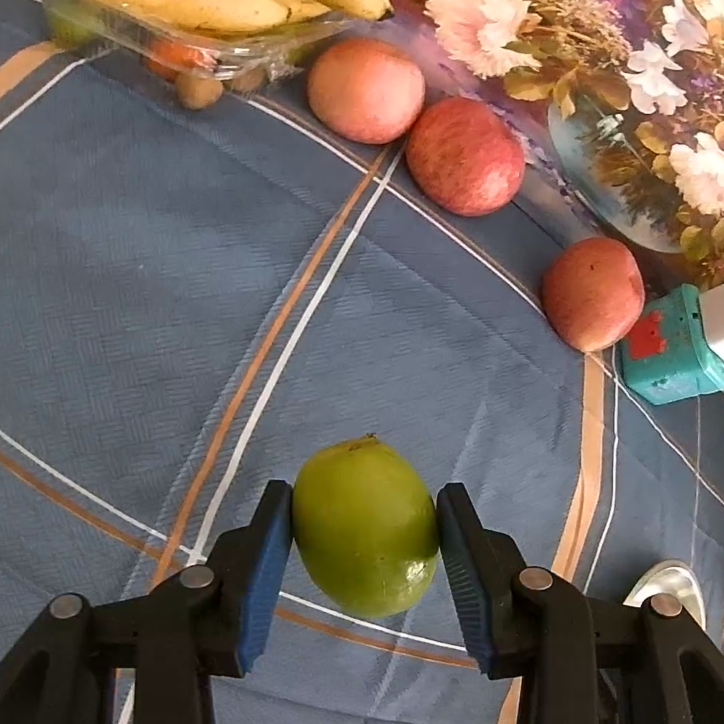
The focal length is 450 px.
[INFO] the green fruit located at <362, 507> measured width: 3.6 cm
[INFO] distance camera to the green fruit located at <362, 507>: 10.3 cm
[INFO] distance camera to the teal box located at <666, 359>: 30.3 cm
